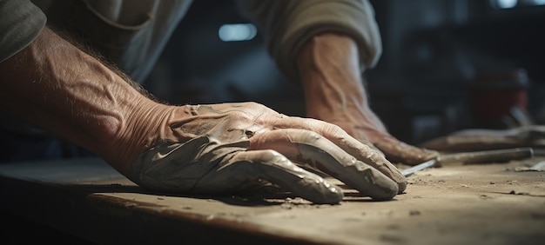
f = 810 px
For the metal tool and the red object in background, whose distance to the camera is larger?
red object in background

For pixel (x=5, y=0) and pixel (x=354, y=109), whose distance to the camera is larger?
pixel (x=354, y=109)

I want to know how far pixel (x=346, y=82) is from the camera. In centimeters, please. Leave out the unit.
109.0

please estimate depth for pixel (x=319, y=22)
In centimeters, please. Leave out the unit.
113.0

